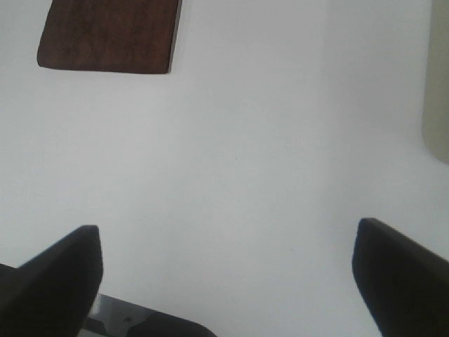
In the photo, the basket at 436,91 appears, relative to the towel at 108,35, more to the right.
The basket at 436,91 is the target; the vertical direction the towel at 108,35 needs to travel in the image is down.
